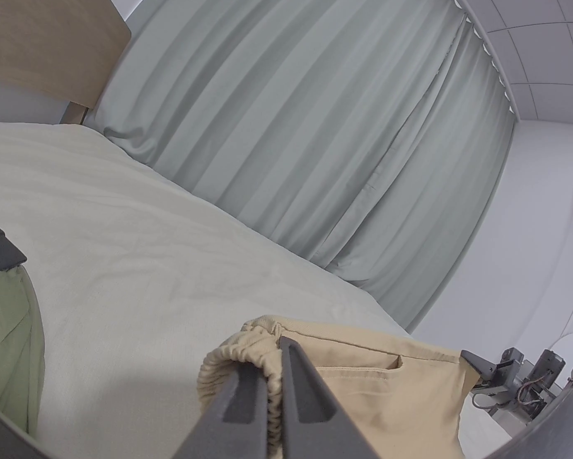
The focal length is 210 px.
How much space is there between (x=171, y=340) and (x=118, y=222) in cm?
25.0

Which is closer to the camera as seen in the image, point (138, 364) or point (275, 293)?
point (138, 364)

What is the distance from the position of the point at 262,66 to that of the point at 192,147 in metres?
0.506

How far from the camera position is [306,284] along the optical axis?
76.1cm

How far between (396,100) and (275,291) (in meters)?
1.283

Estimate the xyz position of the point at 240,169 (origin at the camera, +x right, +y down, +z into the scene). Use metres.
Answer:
(-0.223, -0.293, 1.005)

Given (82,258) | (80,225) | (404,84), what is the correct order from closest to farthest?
(82,258) → (80,225) → (404,84)

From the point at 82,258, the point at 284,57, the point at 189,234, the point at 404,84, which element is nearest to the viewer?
the point at 82,258

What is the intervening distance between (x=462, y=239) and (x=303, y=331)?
2190 millimetres

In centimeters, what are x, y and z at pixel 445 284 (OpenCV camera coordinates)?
(145.8, 49.6, 168.9)

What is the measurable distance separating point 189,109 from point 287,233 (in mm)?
793

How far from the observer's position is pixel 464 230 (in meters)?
1.600

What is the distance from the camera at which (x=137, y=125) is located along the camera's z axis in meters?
0.745

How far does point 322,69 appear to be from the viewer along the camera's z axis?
93.4cm

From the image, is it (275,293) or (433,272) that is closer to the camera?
(275,293)

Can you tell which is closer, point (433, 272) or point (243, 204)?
point (243, 204)

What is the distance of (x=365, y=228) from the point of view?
1335 millimetres

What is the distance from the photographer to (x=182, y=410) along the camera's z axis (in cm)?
14.1

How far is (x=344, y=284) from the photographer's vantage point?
122.6 centimetres

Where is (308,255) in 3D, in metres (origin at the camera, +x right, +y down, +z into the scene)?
(0.132, 0.152, 1.257)

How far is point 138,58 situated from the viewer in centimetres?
62.3

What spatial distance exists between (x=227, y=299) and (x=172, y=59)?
99.2 centimetres

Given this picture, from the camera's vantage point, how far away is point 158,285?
10.54 inches
